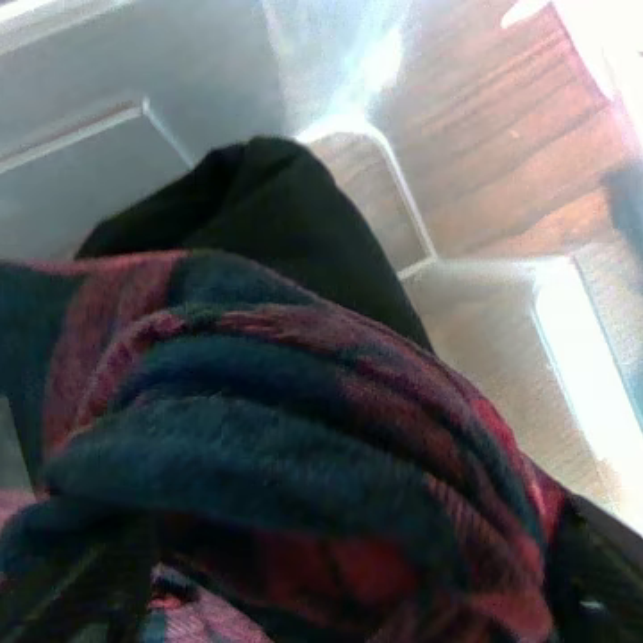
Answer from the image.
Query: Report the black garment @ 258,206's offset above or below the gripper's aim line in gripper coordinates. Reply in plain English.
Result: In gripper coordinates, the vertical correction needed to align with the black garment @ 258,206 is 2.0 centimeters up.
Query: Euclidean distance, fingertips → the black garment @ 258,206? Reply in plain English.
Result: The fingertips are 13.0 centimeters from the black garment @ 258,206.
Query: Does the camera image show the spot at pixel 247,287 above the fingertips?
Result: Yes.
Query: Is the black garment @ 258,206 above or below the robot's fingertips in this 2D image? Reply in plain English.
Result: The black garment @ 258,206 appears above the robot's fingertips in the 2D image.
